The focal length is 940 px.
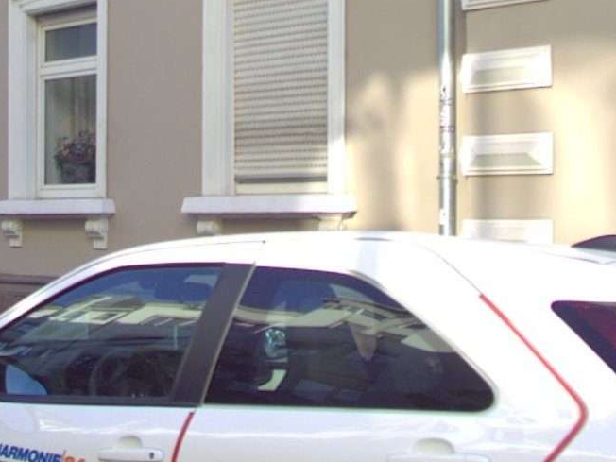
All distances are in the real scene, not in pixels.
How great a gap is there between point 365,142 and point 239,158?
1.24m

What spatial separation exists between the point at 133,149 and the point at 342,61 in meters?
2.10

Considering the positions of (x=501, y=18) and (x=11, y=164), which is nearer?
(x=501, y=18)

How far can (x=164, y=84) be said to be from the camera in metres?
7.93

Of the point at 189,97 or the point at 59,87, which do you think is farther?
the point at 59,87

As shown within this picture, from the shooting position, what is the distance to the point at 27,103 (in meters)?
8.88

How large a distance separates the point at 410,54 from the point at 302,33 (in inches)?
40.2

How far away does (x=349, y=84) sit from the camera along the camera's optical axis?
277 inches

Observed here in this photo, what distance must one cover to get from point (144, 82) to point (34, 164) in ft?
5.50

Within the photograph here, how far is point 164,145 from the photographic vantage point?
794 cm

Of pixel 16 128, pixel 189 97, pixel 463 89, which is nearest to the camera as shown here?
pixel 463 89

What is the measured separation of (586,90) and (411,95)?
4.09ft

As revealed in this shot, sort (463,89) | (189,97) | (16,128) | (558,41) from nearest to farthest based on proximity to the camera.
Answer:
(558,41) < (463,89) < (189,97) < (16,128)

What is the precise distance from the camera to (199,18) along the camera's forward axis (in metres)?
7.71

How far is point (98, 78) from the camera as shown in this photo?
9.36m

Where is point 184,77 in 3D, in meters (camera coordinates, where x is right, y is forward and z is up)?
(-1.04, 7.82, 1.25)

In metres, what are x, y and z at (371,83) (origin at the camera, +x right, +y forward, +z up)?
(0.44, 6.98, 1.05)

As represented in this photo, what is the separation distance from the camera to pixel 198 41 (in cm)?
772

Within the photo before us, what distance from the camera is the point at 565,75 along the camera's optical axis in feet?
20.0

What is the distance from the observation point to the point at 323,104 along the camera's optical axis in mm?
7349

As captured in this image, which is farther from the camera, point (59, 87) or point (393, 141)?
point (59, 87)

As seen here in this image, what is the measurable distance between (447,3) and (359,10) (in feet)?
2.09

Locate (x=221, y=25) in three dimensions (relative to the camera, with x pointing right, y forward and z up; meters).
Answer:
(-0.71, 7.64, 1.63)
